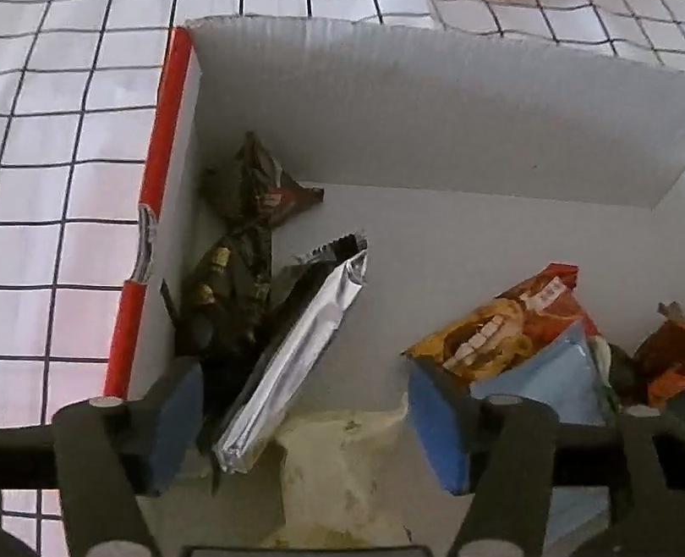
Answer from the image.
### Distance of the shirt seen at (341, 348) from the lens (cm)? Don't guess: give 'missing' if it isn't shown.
missing

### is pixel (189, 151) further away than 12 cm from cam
Yes

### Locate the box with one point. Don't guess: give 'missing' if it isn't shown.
(483, 113)

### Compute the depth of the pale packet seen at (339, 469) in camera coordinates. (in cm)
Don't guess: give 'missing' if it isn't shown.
23

